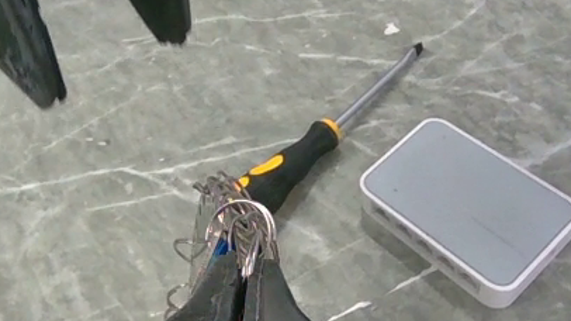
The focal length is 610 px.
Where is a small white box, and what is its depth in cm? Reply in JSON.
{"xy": [476, 213], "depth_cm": 32.5}
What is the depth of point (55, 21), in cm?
52.3
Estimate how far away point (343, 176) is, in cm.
38.0
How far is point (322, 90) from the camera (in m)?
0.42
